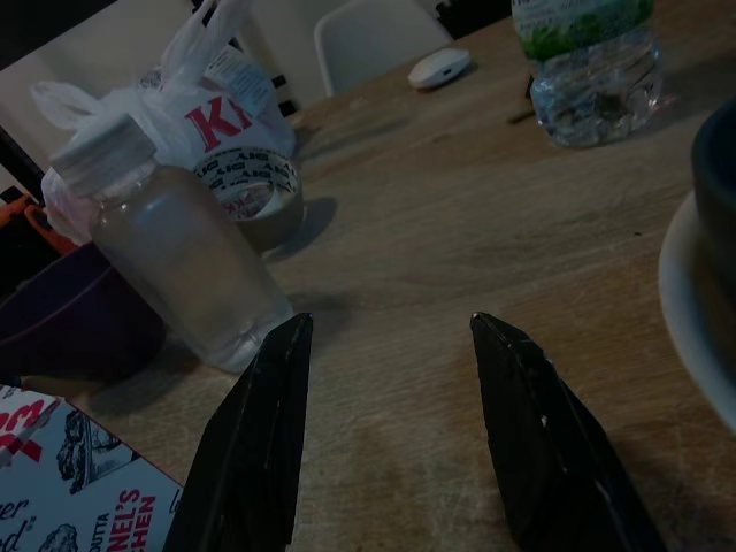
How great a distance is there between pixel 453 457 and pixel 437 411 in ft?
0.059

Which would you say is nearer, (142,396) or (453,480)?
(453,480)

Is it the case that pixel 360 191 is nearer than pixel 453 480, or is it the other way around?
pixel 453 480

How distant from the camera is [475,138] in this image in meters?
0.328

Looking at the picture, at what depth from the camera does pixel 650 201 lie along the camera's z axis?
20.1 cm

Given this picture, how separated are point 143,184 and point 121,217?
0.016 meters

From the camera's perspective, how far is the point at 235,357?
0.747ft

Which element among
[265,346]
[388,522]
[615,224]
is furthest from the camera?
[615,224]

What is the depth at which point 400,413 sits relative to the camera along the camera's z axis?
0.167m

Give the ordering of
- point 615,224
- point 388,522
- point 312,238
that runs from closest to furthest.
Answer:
1. point 388,522
2. point 615,224
3. point 312,238

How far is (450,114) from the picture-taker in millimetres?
385

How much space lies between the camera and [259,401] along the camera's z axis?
0.249 feet

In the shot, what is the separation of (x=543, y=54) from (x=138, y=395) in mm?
282

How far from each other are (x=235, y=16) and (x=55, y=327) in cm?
28.4

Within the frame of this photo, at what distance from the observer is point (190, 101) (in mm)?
382

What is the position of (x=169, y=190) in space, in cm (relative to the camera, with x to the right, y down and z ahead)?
(-8.7, -3.7, 20.0)

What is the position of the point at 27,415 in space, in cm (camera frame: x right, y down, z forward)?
(-11.6, 4.6, 15.5)

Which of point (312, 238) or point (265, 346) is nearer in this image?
point (265, 346)

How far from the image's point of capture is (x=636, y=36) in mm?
225

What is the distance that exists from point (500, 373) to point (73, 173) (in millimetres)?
181

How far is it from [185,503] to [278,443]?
0.015 m

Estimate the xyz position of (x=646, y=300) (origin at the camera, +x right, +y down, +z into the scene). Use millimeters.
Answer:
(95, 8, 162)

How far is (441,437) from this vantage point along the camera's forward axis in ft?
0.503
